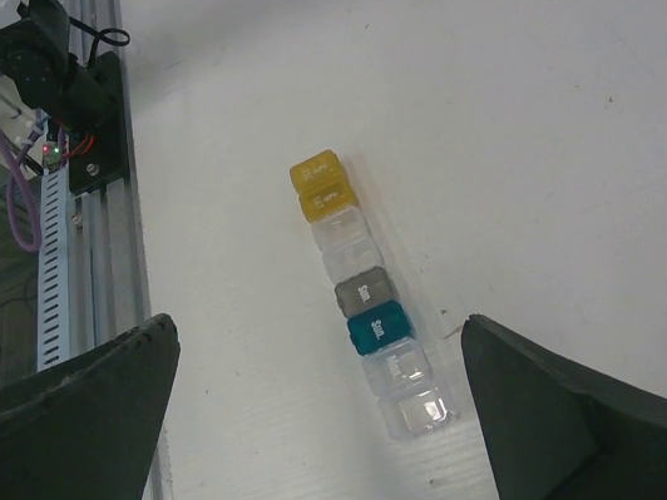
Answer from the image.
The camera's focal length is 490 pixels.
Query: How far from the camera would you say point (332, 322) is?
[A] 82.0 centimetres
[B] 54.8 centimetres
[C] 122.6 centimetres
[D] 36.6 centimetres
Result: [D] 36.6 centimetres
Query: How far from the camera would you say point (45, 154) is?
[A] 56.6 centimetres
[B] 100.3 centimetres
Result: [A] 56.6 centimetres
Query: How far from the camera would you say point (183, 29) is?
[A] 58.3 centimetres
[B] 103.1 centimetres
[C] 33.0 centimetres
Result: [A] 58.3 centimetres
Query: How far from the camera would you say point (183, 389) is?
[A] 38.1 centimetres
[B] 24.2 centimetres
Result: [A] 38.1 centimetres
Query: How far from the camera would you say point (198, 384) is?
[A] 37.8 centimetres
[B] 79.5 centimetres
[C] 18.0 centimetres
[D] 167.0 centimetres
Result: [A] 37.8 centimetres
